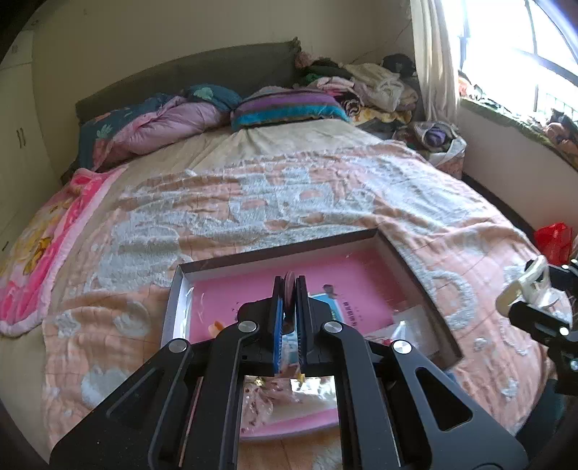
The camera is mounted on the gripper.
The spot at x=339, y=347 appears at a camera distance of 2.6 inches.
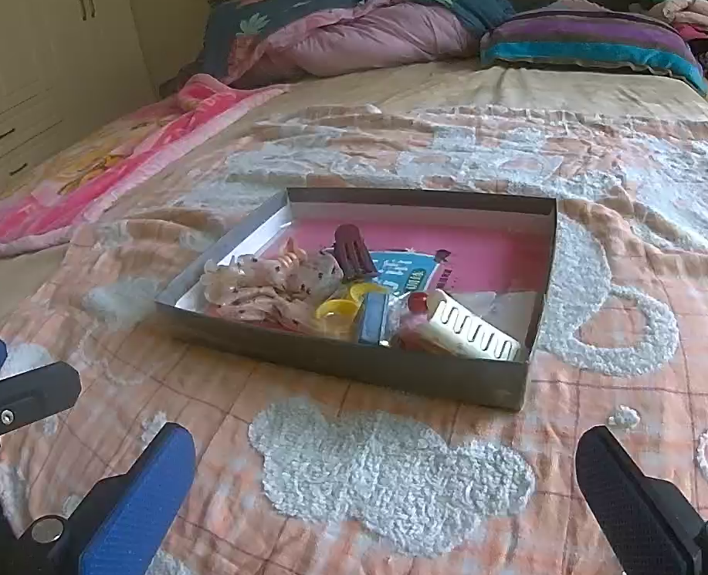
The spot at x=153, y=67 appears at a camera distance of 103.9 inches.
